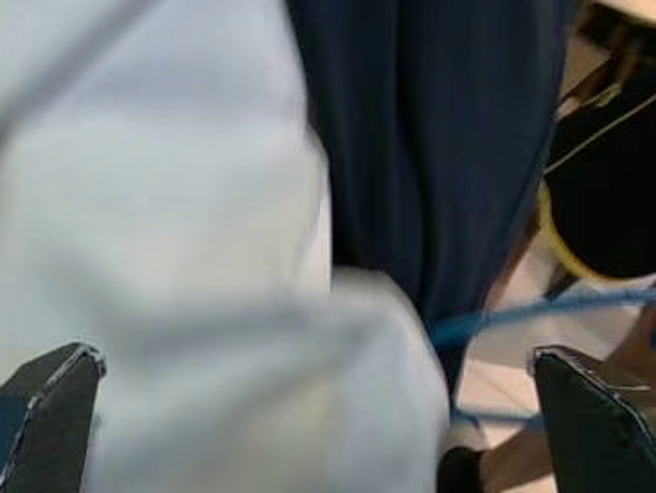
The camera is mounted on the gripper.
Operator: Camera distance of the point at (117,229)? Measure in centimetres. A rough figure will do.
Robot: 13
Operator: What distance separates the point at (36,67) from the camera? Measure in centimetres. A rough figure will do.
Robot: 13
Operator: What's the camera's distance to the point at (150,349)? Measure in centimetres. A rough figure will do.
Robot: 11
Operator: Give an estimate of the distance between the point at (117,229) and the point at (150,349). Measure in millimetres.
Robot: 27
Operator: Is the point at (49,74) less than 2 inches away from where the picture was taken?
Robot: No
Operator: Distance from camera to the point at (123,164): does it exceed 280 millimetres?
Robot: No
